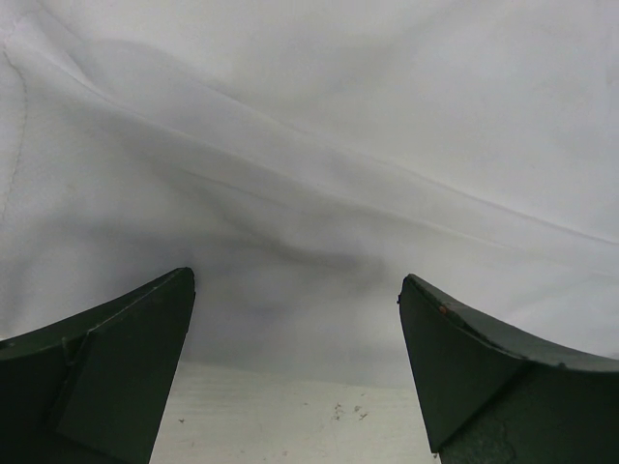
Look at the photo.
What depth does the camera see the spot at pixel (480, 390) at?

Roughly 0.078 m.

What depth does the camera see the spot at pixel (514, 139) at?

Roughly 0.178 m.

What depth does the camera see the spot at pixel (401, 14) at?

Roughly 0.143 m.

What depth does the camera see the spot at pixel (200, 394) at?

Roughly 0.172 m.

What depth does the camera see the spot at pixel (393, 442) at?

Roughly 0.224 m.

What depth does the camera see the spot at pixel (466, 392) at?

Roughly 0.085 m.

